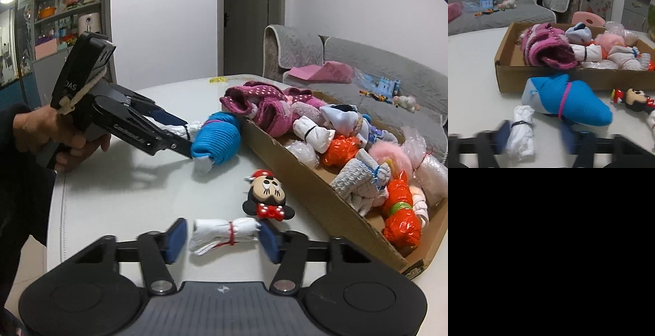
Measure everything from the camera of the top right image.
1. Estimate the real-world distance between the spot at pixel (640, 119) and the spot at pixel (588, 77).
Roughly 9.8cm
2. Assess if the spot at pixel (640, 119) is at a larger distance from the camera than the spot at pixel (468, 13).
No
3. How far away does the spot at pixel (643, 142) sit from the point where this was shot?
Roughly 15.9cm
4. Next, the distance between the spot at pixel (631, 114) and the spot at pixel (643, 142).
Roughly 4.8cm
5. Looking at this photo, what's the depth of the spot at pixel (588, 77)?
Roughly 19.5cm
6. The spot at pixel (468, 13) from the spot at pixel (468, 132), distance?
Roughly 127.5cm
